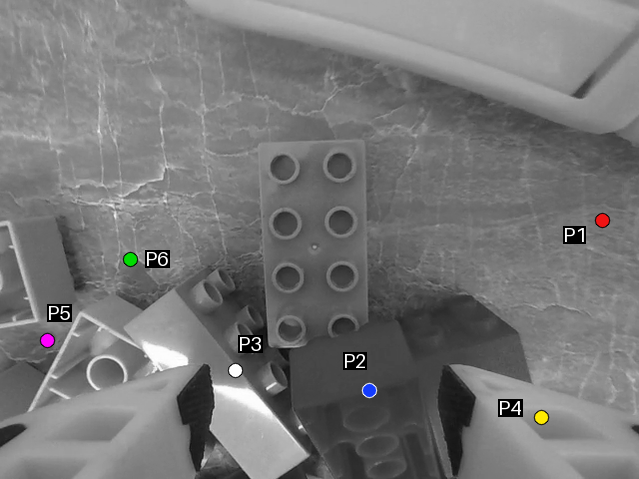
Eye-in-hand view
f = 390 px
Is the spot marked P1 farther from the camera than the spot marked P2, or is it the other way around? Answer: spot marked P1
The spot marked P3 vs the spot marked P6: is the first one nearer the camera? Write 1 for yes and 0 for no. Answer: 1
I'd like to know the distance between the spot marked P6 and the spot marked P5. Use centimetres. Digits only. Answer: 4.5
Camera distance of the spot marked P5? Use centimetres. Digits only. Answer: 14.4
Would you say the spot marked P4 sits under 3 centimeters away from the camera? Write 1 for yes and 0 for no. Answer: 0
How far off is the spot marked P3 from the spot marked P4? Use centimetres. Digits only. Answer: 7.6
